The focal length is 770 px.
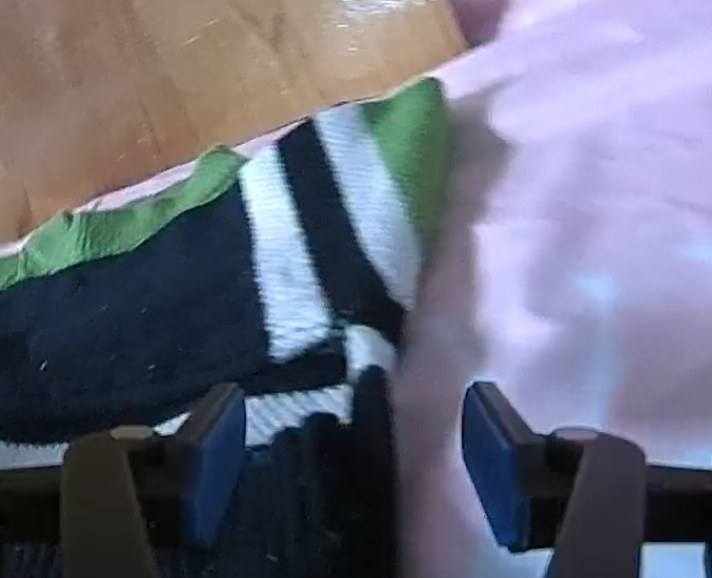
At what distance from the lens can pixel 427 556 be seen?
0.622ft

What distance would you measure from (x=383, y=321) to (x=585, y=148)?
0.362 ft

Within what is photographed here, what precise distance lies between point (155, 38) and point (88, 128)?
8.3 centimetres

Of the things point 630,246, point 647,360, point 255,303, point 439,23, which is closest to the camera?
point 647,360

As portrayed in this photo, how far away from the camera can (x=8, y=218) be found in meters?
0.55

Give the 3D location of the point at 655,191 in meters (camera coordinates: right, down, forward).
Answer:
(0.104, -0.032, 0.262)

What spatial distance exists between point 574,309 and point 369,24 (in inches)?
10.28

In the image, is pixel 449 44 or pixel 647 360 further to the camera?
pixel 449 44

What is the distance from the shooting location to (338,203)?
302 mm

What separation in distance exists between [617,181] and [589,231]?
2.9 cm

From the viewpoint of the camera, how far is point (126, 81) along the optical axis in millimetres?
484

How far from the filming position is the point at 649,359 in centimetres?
20.8

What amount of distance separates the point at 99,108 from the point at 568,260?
355 millimetres

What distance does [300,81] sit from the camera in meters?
0.47

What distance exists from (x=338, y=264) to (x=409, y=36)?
20.6 centimetres

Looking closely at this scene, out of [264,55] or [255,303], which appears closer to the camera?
[255,303]

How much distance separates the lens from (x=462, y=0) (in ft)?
1.38

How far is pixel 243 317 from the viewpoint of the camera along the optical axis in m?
0.29

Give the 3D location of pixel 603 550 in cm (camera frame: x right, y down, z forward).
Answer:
(2.4, 2.6, 7.2)

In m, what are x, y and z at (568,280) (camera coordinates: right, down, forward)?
(0.068, -0.002, 0.250)

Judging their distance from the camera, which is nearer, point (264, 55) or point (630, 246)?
point (630, 246)

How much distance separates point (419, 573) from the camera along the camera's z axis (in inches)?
7.35

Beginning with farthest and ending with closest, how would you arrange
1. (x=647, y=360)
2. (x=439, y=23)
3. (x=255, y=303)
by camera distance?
(x=439, y=23), (x=255, y=303), (x=647, y=360)
